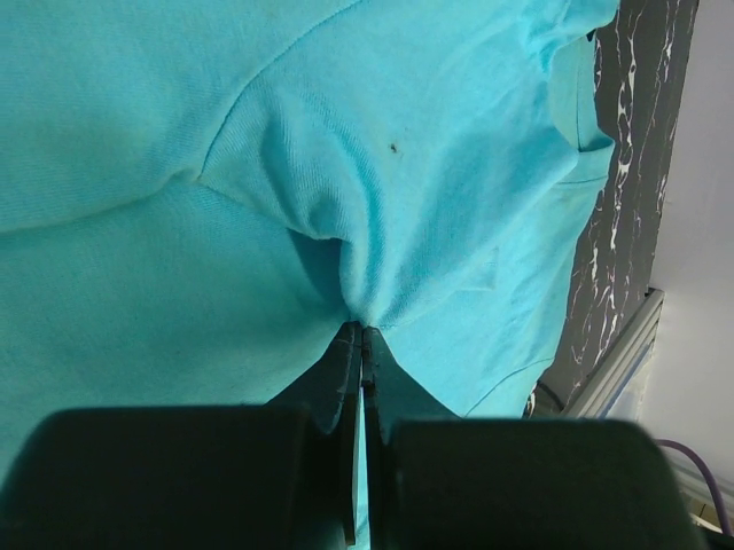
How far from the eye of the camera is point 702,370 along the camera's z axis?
0.556 metres

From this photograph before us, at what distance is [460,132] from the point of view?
172 millimetres

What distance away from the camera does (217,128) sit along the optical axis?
4.14 inches

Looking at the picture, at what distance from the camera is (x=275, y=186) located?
11.8 centimetres

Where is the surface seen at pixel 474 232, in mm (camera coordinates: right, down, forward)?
(42, -19, 178)

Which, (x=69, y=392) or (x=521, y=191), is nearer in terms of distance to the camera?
(x=69, y=392)

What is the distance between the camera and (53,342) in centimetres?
9.6

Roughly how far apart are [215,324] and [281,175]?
0.044 m

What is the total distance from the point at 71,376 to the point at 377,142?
102mm

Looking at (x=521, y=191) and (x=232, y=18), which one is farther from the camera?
(x=521, y=191)

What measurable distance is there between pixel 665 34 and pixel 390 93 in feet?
0.913

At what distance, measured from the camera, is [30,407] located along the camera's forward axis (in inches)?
3.78

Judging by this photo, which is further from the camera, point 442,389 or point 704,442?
point 704,442

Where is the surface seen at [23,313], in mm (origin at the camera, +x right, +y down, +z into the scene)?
(-71, 7, 90)

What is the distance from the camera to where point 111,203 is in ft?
0.313

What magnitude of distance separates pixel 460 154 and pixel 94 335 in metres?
0.137

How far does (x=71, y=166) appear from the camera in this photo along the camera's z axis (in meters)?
0.089

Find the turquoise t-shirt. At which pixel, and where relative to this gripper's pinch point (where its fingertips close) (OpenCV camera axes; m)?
[173,288], offset (-0.047, -0.017, -0.038)
